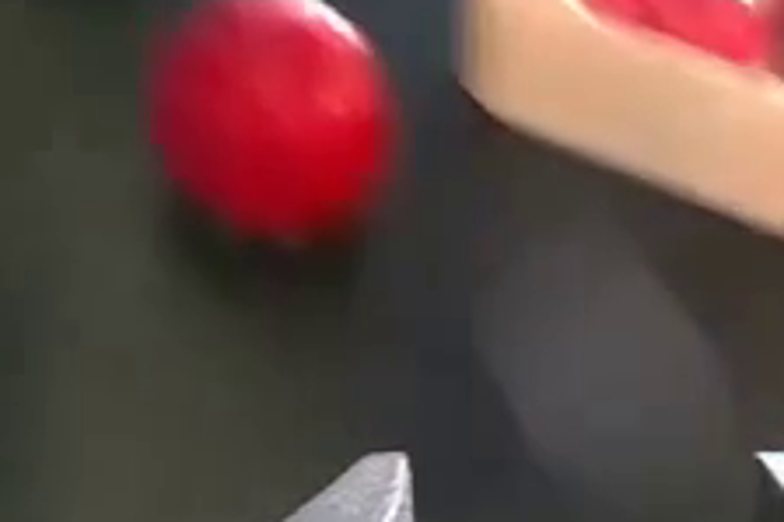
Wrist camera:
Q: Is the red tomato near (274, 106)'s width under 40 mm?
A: no
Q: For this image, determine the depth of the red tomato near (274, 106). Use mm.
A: 307 mm
